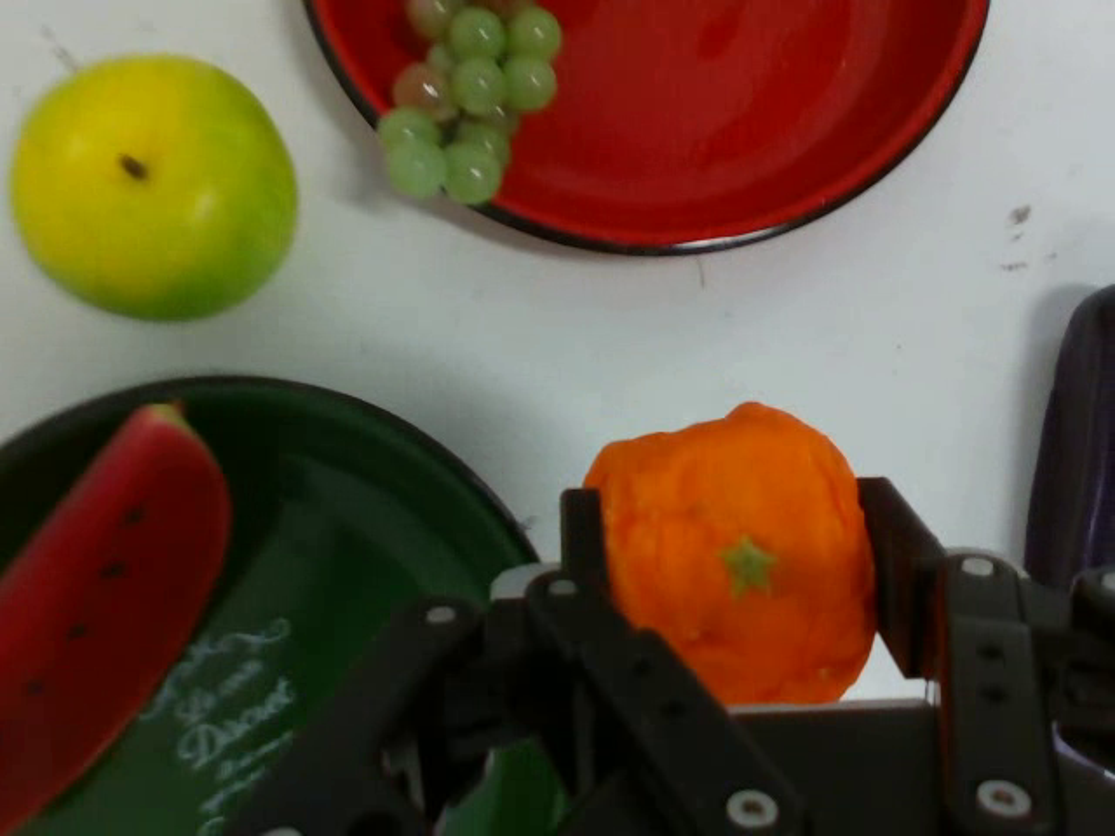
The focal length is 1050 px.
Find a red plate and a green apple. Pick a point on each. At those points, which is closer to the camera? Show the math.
Red plate: at (732, 103), depth ≈ 38.0 cm
Green apple: at (152, 187), depth ≈ 29.2 cm
Comparison: 29.2 < 38.0
Answer: green apple
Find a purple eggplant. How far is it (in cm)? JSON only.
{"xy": [1070, 438], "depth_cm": 35.8}
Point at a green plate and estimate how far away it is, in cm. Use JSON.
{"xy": [349, 539], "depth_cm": 33.8}
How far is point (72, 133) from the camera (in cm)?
29.1
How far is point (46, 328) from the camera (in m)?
0.351
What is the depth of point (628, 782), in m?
0.104
